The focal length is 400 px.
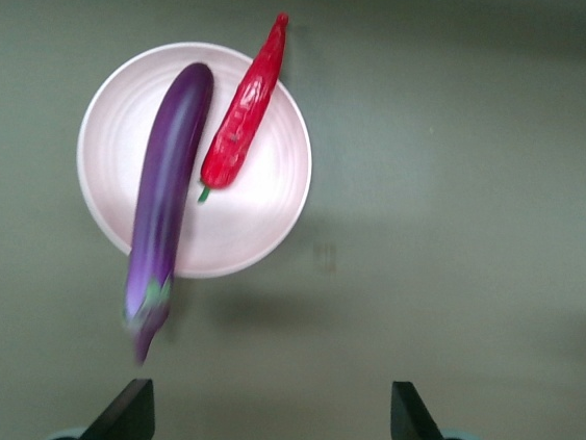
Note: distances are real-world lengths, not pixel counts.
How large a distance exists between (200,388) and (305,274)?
153 mm

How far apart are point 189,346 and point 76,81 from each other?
10.34 inches

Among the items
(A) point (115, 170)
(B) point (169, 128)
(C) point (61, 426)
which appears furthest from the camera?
(C) point (61, 426)

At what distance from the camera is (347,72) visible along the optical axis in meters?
0.374

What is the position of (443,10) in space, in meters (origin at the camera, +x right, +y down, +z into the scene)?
(0.139, -0.192, 0.373)

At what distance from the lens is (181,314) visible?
1.257 feet

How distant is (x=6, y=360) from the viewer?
1.240 feet

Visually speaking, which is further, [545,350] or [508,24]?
[545,350]

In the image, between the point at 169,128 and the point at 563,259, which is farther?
the point at 563,259

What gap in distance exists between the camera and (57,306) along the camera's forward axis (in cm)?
37.6

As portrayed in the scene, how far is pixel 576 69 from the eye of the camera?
38.1 cm

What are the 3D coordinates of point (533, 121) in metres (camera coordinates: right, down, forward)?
(0.230, -0.095, 0.384)

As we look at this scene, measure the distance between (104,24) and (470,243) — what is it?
0.392m

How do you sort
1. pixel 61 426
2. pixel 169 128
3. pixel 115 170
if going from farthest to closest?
pixel 61 426 > pixel 115 170 > pixel 169 128

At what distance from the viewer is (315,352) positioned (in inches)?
15.43

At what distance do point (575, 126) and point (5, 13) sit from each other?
20.73 inches

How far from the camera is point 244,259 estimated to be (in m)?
0.364

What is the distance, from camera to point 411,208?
15.18 inches

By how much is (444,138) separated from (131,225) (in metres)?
0.300

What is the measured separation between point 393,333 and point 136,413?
12.06 inches

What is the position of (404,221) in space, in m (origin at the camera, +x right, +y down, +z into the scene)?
(0.107, 0.001, 0.386)

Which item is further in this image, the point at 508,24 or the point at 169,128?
the point at 508,24

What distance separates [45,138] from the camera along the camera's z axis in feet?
1.193
